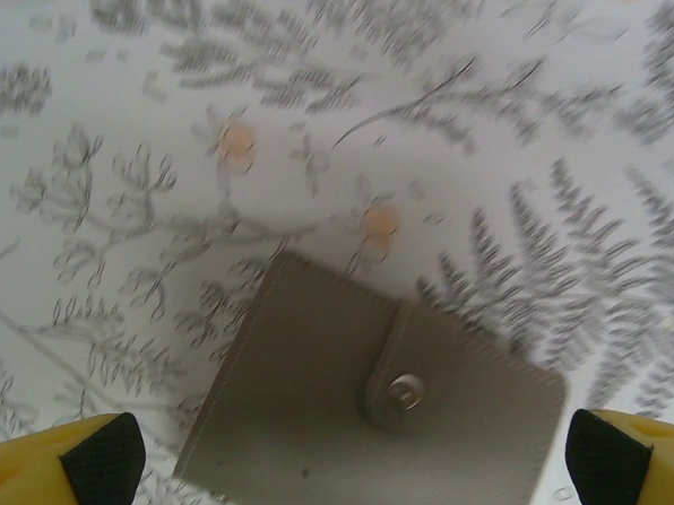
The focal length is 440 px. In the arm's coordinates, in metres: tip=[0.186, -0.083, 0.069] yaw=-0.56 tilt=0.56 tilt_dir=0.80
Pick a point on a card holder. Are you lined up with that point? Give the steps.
Card holder: pixel (364, 418)
Going straight down, the gripper lands at: (337, 399)
Gap right in the picture: about 0.008 m
Gap up in the picture: about -0.006 m
Picture right, in the arm's axes = (cos(yaw), sin(yaw)) = (cos(-0.56), sin(-0.56)) = (0.847, -0.531)
Picture up, in the arm's axes = (-sin(yaw), cos(yaw)) = (0.531, 0.847)
Move = gap right * picture right + gap up * picture up = 0.008 * (0.847, -0.531) + (-0.006) * (0.531, 0.847) = (0.004, -0.009) m
Goal = tip + move = (0.186, -0.083) + (0.004, -0.009) = (0.190, -0.092) m
Length of the move = sqrt(0.004^2 + (-0.009)^2) = 0.010 m
Lined up (within 0.02 m)? 0.010 < 0.02, so yes
